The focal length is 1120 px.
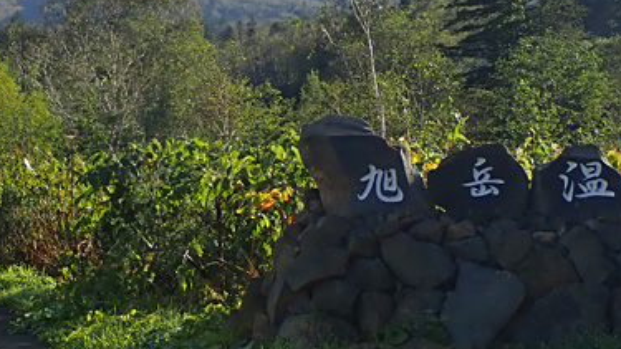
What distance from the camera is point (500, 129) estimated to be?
90.5ft

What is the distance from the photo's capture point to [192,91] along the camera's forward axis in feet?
148

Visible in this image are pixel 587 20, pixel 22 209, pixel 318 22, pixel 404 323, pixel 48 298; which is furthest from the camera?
pixel 587 20

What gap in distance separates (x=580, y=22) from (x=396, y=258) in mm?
40978

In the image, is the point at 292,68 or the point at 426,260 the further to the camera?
the point at 292,68

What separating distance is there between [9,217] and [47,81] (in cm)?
3331

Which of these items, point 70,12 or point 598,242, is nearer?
point 598,242

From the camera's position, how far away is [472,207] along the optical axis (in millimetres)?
8564

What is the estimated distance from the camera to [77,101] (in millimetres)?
40059

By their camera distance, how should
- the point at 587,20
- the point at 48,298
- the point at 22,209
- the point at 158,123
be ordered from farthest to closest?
the point at 587,20
the point at 158,123
the point at 22,209
the point at 48,298

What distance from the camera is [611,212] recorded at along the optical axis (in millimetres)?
8475

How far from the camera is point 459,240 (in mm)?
8298

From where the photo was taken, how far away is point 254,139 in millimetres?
18645

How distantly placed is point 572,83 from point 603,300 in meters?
20.3

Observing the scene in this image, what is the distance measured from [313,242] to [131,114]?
30.5 metres

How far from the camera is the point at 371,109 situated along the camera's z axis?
2799 centimetres

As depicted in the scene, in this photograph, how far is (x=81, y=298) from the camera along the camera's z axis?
11.6 meters

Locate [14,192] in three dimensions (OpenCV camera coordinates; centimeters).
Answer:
(-483, 30, 1790)

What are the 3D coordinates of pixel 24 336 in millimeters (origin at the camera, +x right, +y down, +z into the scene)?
(-2884, 1645, 11096)

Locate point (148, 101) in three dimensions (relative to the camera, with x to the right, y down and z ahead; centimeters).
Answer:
(-685, -308, 4699)

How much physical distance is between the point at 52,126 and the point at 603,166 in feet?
89.9

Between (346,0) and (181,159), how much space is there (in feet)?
33.1

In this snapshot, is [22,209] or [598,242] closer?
[598,242]
